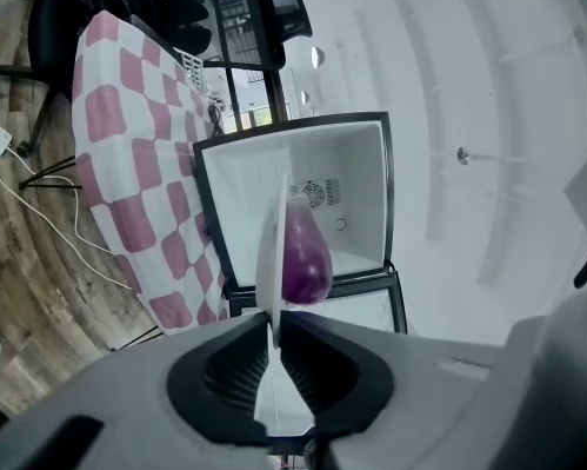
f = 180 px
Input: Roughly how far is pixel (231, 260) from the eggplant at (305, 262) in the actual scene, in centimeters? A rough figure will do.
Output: 38 centimeters
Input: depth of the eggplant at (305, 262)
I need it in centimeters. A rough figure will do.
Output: 14 centimeters
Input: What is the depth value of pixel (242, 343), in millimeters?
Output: 78 millimeters
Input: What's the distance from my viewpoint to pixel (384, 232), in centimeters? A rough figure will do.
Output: 47 centimeters
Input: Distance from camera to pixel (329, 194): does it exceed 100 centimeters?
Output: No
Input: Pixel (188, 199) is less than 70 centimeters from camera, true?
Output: Yes
